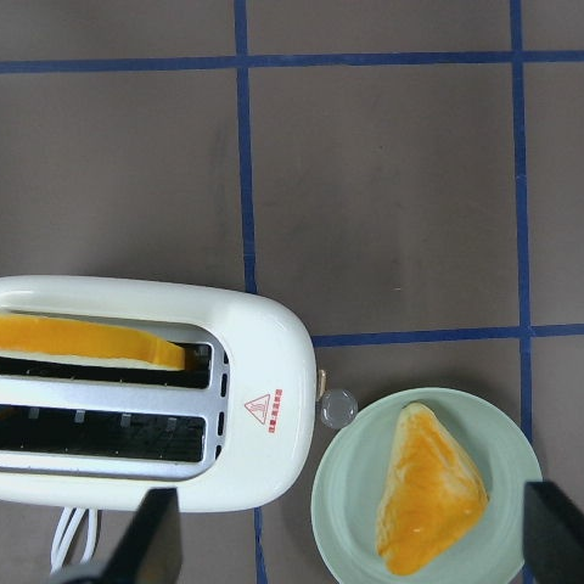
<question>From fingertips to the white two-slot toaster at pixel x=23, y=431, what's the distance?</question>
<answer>Distance from the claw tips to the white two-slot toaster at pixel x=23, y=431 is estimated at 26.8 centimetres.</answer>
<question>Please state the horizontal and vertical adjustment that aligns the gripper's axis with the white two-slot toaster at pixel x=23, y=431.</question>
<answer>The alignment correction needed for the white two-slot toaster at pixel x=23, y=431 in gripper coordinates is 18.7 centimetres to the left and 4.5 centimetres down.</answer>
